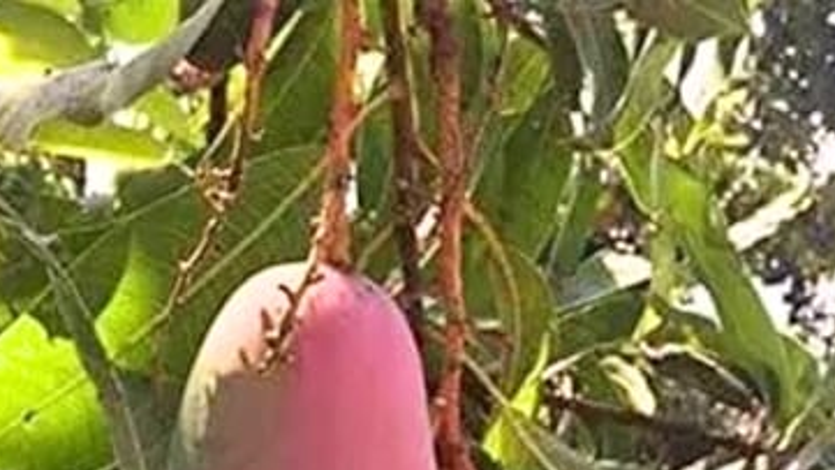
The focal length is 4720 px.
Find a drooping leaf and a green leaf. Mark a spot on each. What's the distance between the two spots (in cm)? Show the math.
Drooping leaf: pixel (727, 281), depth ≈ 163.9 cm
Green leaf: pixel (52, 376), depth ≈ 127.5 cm
Difference across the image ≈ 21.9 cm
Depth difference = 163.9 − 127.5 = 36.4 cm
Total distance = √(difference across the image² + depth difference²) = √(21.9² + 36.4²) = 42.5 cm
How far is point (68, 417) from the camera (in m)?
1.291
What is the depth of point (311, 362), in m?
1.047
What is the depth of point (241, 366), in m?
1.054
